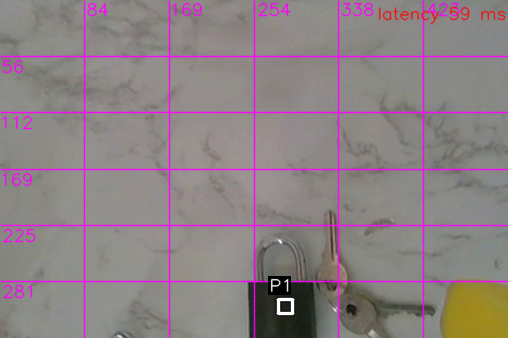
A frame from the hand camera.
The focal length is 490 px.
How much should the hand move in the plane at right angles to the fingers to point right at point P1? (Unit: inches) right: 1.5; down: 4.0
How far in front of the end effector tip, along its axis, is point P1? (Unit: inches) 3.9
